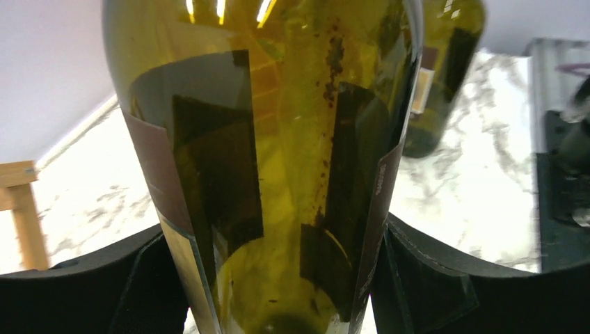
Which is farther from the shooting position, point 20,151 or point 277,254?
point 20,151

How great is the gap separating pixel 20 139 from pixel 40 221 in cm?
31.0

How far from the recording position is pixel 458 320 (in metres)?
0.062

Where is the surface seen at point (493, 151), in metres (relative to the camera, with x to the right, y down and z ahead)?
(0.281, -0.028, 0.429)

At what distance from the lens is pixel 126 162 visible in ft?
1.594

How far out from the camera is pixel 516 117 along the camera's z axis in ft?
1.520

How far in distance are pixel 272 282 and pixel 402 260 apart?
0.140ft

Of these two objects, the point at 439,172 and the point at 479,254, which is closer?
the point at 479,254

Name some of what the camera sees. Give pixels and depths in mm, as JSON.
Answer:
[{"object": "bottle", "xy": [278, 139], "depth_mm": 60}]

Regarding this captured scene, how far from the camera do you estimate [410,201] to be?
39.1cm

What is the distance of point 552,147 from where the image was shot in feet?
1.353

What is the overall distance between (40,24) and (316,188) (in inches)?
24.72

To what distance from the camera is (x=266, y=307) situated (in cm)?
7.8

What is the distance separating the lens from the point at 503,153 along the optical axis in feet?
1.393

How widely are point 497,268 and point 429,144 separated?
37.1 cm

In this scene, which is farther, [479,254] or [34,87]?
[34,87]

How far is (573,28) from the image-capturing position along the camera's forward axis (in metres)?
0.539

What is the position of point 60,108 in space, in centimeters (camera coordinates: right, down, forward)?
(-42.3, -11.2, 53.2)
